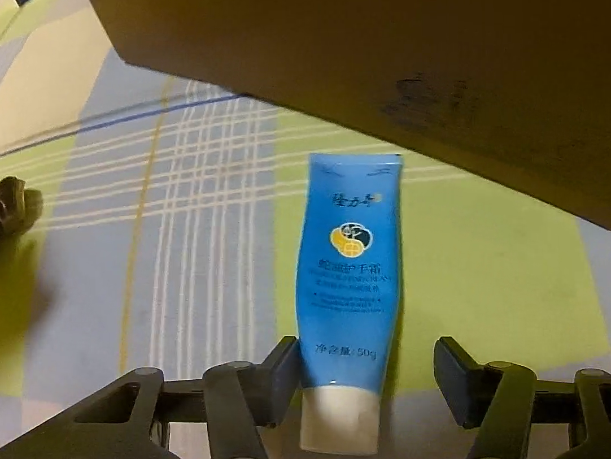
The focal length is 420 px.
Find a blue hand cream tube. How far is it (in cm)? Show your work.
Position in the image: (347, 278)
Edge pixels: (295, 303), (398, 304)
Span in pixels = sqrt((398 - 295)**2 + (304 - 303)**2) = 103 px
Actual span ~ 3.7 cm
Distance = focal length * actual span / span in pixels = 420 * 3.7 / 103 = 15.1 cm
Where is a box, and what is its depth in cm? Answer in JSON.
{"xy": [570, 87], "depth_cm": 13.4}
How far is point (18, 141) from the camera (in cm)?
23.2
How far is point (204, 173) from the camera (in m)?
0.212
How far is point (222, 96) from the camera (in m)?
0.236
